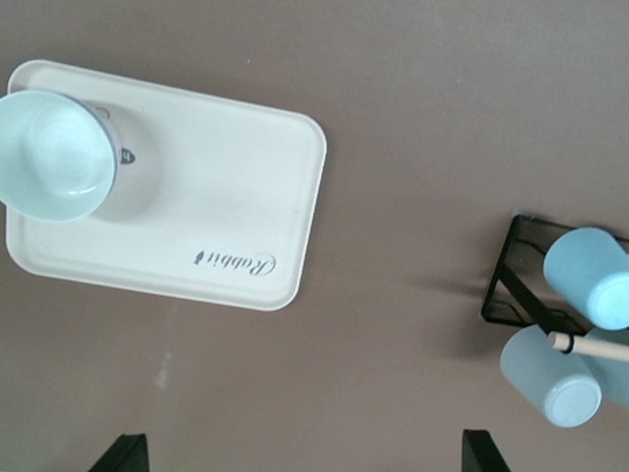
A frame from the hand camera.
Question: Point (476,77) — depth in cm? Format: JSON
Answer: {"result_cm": 52.9}

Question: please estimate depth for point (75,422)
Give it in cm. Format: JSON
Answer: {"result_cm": 65.0}

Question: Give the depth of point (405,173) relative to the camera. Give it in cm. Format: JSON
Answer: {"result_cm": 56.0}

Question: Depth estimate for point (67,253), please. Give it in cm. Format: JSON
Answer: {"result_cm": 57.7}

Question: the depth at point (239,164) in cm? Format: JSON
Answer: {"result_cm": 55.0}

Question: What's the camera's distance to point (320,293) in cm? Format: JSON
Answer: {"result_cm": 60.4}

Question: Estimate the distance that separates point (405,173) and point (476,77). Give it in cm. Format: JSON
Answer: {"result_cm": 12.0}

